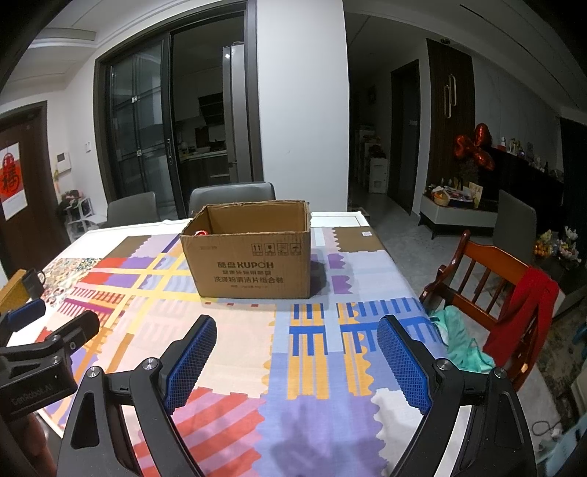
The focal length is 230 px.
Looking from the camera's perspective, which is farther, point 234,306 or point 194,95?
point 194,95

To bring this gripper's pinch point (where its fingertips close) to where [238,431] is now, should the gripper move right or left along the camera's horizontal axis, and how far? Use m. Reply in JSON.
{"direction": "left", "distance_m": 0.076}

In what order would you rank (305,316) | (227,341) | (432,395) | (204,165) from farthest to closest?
(204,165), (305,316), (227,341), (432,395)

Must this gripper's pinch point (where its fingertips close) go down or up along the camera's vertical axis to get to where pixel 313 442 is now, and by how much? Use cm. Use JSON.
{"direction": "down", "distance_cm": 19.5}

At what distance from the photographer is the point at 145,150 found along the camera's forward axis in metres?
1.461

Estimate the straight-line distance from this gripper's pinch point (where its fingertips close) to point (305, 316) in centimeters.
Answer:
27.8

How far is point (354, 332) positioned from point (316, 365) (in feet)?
0.296

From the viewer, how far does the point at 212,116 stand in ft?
10.149

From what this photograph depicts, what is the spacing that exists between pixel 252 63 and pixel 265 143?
23.71 inches

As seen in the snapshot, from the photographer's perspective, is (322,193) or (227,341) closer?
(227,341)

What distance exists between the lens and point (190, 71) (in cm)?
253.1

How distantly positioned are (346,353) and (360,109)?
433.6 cm

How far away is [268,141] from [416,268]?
1.524 metres

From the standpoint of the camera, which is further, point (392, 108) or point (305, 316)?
point (392, 108)

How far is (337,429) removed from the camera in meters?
0.218

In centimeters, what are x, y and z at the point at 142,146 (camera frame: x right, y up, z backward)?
(-131.1, 90.0, -143.8)

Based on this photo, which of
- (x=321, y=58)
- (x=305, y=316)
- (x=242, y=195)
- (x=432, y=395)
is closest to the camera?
(x=432, y=395)

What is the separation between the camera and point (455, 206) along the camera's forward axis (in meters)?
1.922

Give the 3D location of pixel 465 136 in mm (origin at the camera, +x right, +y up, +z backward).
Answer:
(1851, 1283, -1729)

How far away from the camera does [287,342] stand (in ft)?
1.141

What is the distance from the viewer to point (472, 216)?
6.348 ft

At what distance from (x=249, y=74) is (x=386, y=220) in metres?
2.143

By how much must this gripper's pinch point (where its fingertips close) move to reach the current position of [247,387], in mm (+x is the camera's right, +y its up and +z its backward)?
(-72, -155, -147)

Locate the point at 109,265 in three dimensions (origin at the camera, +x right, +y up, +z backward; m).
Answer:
(-0.622, -0.043, -0.558)

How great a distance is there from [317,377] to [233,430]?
14.2cm

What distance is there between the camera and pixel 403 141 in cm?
269.8

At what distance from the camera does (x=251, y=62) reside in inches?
42.15
